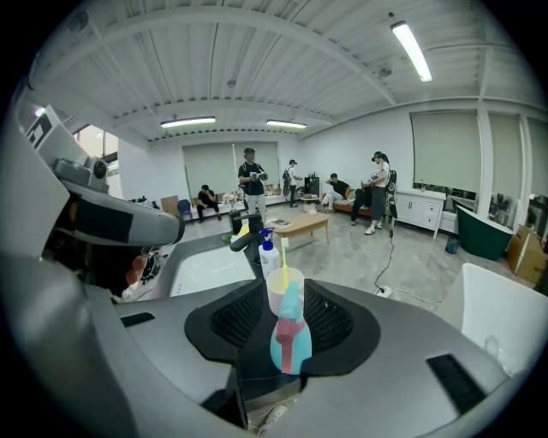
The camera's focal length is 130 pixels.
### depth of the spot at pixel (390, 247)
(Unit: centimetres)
157.4 cm

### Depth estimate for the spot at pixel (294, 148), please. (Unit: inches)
192.7 in

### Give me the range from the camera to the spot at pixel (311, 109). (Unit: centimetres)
274.9 cm

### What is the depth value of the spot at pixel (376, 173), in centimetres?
193.4 cm

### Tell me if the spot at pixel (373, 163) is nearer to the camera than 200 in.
yes

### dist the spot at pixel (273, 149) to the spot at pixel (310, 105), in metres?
2.270 m

